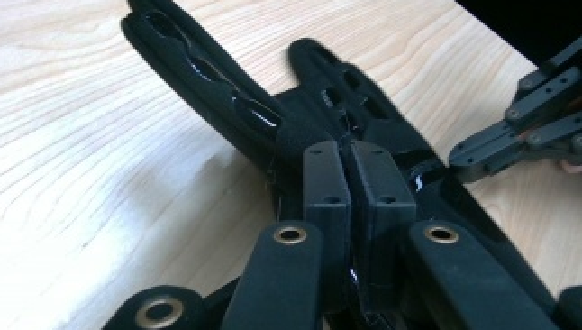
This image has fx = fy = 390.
What is the depth value of point (114, 78), in metres? Answer in a sentence. It's 0.208 m away.
What's the range from the camera to point (393, 31), in metres? Tell me briefly. About 0.330 m from the camera.
Estimate the distance from the camera to point (42, 293). [metres] Tell me briefly. Approximately 0.142 m.
How far is point (141, 280) from where the picture was taken, in metres? Tell me briefly. 0.154 m, roughly.
So which is further, point (114, 123) or point (334, 210)? Tell me briefly. Point (114, 123).
